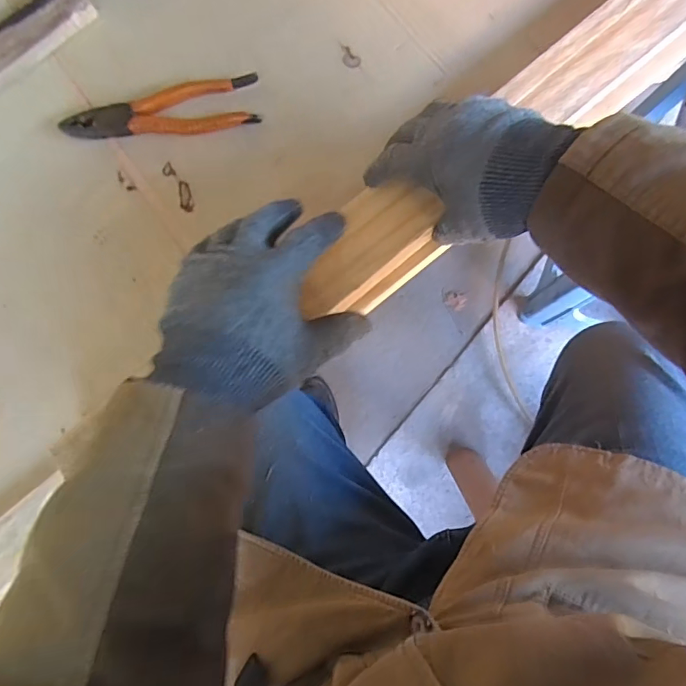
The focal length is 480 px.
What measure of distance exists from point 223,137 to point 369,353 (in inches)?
25.88

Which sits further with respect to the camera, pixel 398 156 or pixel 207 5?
pixel 207 5

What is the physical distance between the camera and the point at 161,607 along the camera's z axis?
233 millimetres

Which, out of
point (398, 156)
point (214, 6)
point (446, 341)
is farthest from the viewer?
point (446, 341)

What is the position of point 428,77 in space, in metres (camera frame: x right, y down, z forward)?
(0.081, -0.251, 0.456)

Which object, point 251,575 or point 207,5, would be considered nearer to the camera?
point 251,575

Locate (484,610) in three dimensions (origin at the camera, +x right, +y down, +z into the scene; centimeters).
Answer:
(9.7, 18.3, 33.0)

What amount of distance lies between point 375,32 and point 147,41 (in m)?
0.236

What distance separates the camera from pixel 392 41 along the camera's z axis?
46.8 cm

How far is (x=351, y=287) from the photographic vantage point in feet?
1.284

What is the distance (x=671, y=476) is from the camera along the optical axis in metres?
0.432

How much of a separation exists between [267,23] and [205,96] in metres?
0.100

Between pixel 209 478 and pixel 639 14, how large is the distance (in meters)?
0.510

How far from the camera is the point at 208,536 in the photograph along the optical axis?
25.9 cm

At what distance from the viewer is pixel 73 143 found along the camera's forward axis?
18.98 inches

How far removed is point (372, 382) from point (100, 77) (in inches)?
28.76

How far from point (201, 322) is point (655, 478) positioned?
1.356ft

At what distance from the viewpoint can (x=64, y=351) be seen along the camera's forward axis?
0.451m

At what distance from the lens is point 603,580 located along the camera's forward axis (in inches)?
13.45

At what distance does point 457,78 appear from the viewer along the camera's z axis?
0.450 m

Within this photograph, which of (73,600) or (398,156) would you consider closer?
(73,600)

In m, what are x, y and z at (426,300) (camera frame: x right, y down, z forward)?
(0.184, -0.094, 1.062)

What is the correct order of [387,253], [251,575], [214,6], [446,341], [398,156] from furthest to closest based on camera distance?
[446,341] > [214,6] > [251,575] > [387,253] > [398,156]
